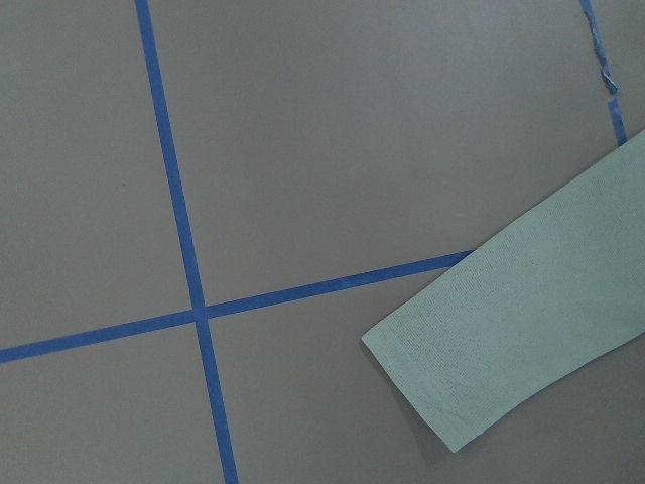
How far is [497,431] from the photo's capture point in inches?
15.52

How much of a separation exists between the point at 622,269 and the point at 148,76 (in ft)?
1.451

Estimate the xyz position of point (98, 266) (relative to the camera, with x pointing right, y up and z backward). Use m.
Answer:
(-0.177, -0.017, -0.368)

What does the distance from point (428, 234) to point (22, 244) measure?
32.7 cm

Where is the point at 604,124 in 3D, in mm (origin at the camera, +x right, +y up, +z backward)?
(260, 111, -432)

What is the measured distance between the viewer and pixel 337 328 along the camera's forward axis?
38.6cm

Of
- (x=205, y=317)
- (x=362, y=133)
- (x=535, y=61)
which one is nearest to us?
(x=205, y=317)

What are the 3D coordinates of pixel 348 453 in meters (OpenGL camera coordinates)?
(0.020, -0.168, -0.378)

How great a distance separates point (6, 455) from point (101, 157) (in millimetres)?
237

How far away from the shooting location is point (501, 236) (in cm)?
40.7

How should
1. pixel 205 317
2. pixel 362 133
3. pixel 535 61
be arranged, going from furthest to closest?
pixel 535 61
pixel 362 133
pixel 205 317

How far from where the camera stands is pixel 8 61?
376 mm

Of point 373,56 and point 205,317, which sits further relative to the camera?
point 373,56

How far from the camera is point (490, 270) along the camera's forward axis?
40.3 centimetres

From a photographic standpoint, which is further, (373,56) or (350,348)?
(373,56)

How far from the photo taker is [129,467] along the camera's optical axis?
1.174 feet

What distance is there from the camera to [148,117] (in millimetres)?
384

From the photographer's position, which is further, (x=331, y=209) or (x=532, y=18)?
(x=532, y=18)

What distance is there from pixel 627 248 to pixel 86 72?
48.9 cm

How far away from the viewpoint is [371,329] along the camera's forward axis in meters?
0.386

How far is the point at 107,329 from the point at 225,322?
0.296 feet

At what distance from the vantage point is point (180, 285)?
1.228 ft

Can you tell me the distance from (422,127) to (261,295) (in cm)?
20.1
